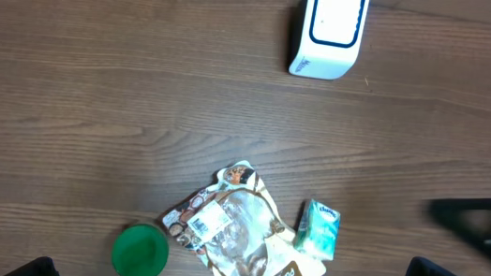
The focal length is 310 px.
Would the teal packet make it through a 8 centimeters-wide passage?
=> Yes
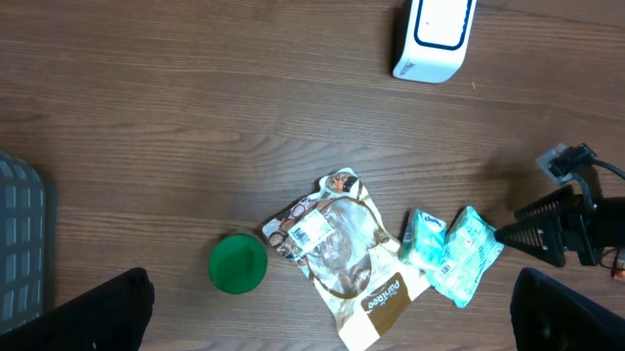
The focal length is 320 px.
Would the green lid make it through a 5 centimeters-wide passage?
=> No
